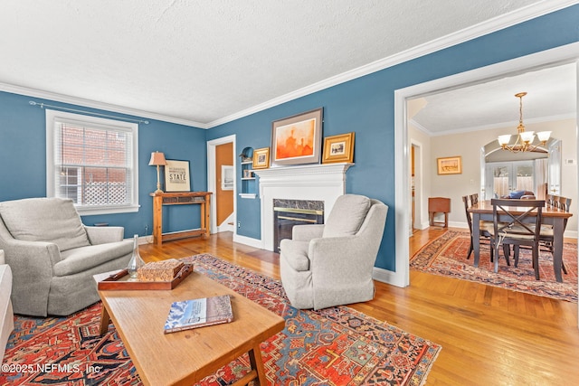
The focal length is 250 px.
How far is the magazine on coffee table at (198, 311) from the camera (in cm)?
121.6
